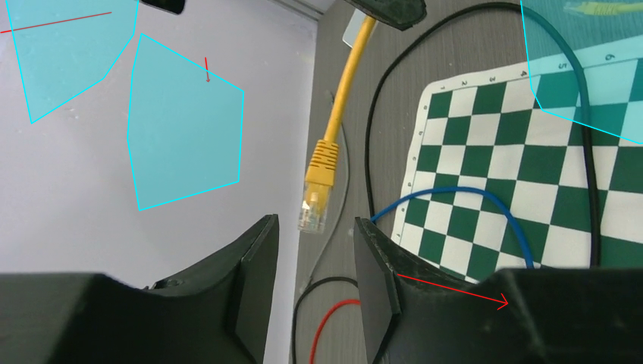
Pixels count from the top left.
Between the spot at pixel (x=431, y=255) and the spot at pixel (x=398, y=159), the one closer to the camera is the spot at pixel (x=431, y=255).
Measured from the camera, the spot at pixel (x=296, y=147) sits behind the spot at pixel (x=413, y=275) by seventy-three centimetres.
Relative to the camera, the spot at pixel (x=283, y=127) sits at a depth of eighty centimetres.
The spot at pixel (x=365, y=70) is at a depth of sixty-three centimetres.
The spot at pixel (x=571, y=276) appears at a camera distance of three centimetres.
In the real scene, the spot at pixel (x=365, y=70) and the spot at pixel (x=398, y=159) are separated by twenty-three centimetres, point to point.
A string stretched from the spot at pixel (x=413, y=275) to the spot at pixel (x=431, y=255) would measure thirty-six centimetres.
